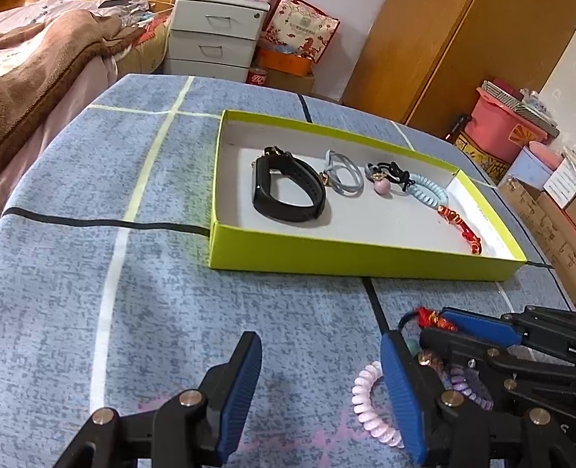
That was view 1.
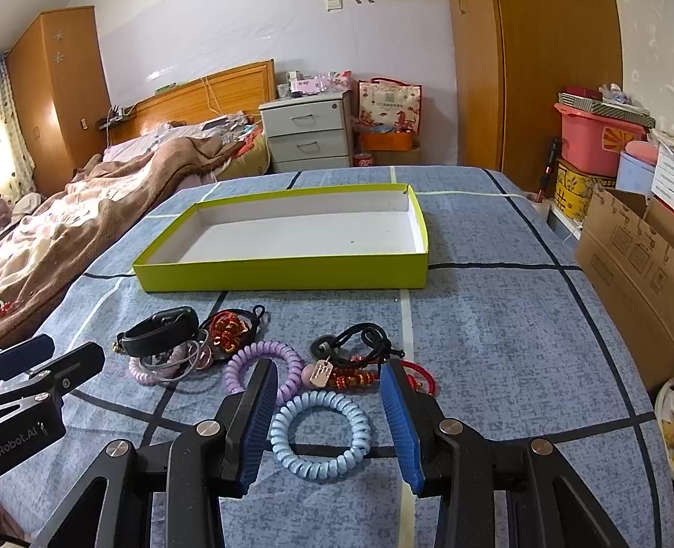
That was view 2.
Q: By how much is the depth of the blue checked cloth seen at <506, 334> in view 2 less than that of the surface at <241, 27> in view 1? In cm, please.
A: 87.2 cm.
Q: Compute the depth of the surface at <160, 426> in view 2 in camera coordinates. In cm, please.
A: 15.7 cm.
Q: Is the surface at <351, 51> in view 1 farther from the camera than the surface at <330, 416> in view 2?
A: Yes.
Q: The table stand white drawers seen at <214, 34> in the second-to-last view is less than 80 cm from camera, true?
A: No.
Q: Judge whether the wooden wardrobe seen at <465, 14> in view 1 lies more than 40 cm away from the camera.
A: Yes.
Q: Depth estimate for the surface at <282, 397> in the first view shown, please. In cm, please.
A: 13.0 cm.
